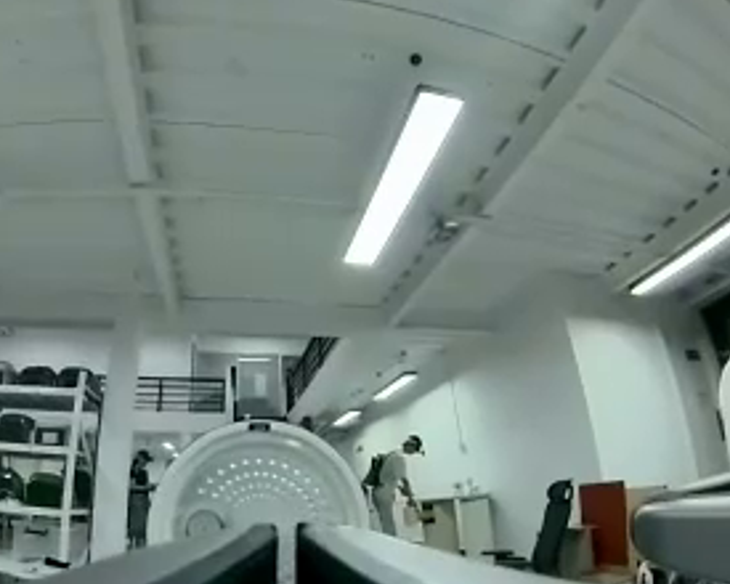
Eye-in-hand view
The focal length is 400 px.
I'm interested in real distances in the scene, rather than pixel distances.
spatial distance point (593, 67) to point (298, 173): 1.6 m
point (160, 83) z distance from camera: 1.6 m
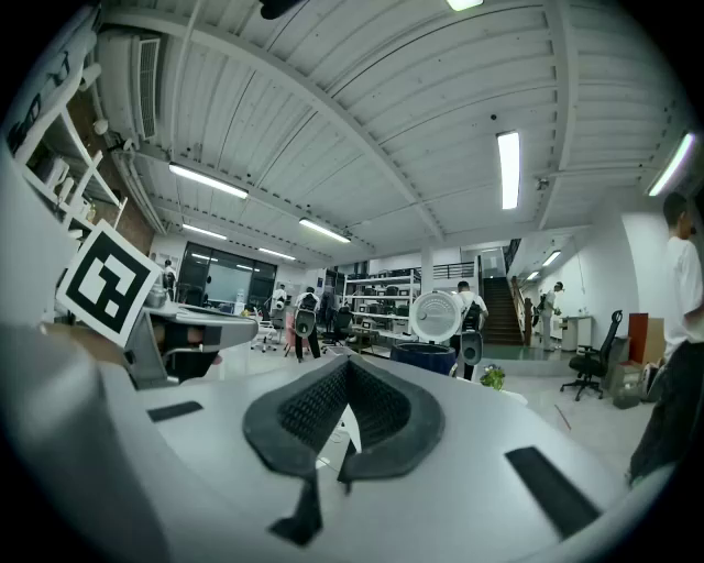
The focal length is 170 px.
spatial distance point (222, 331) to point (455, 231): 4.0 m
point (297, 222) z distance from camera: 3.5 m
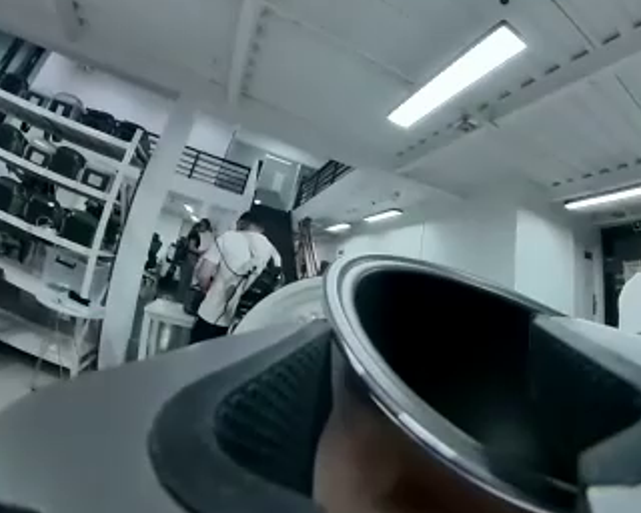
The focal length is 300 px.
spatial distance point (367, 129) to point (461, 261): 2.2 m
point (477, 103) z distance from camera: 2.1 m
